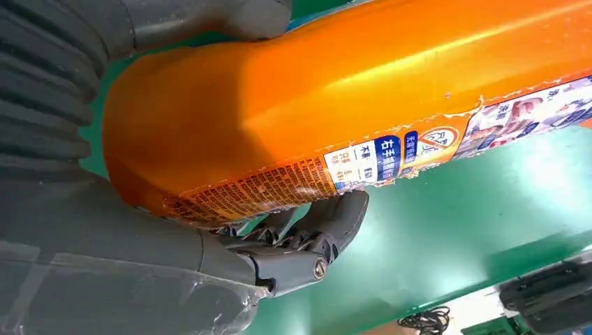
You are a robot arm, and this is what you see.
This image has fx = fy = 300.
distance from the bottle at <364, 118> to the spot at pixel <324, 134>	1.3 cm.
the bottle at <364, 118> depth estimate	9.4 cm.
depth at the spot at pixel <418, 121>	9.6 cm.
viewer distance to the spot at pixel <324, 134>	9.6 cm.
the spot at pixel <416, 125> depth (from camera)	9.7 cm.
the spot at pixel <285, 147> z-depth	9.8 cm.
